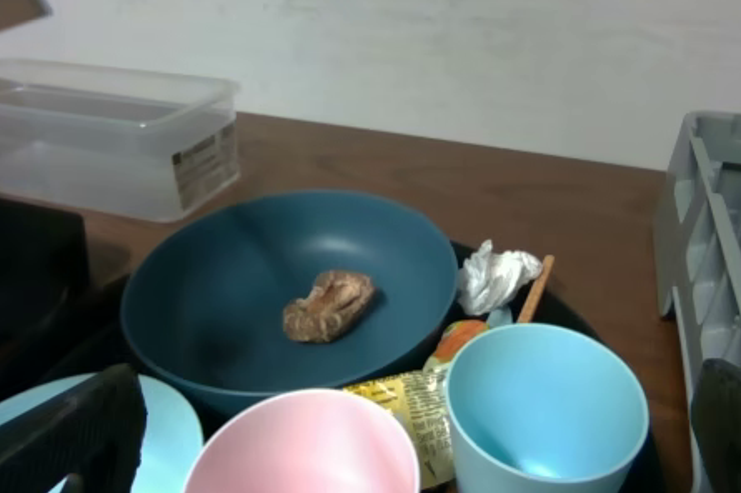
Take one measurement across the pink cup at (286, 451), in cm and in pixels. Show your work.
True span ≈ 7.2 cm
Edge pixels: (203, 451), (413, 451)
Span in the image = 413 - 203 = 210 px
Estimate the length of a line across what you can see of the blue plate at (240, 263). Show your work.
True span ≈ 19.5 cm
Edge pixels: (125, 337), (452, 252)
Span in the image = sqrt((452 - 125)^2 + (337 - 252)^2) = 338 px
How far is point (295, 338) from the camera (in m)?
0.334
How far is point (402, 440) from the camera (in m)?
0.194
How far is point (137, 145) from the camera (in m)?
0.436
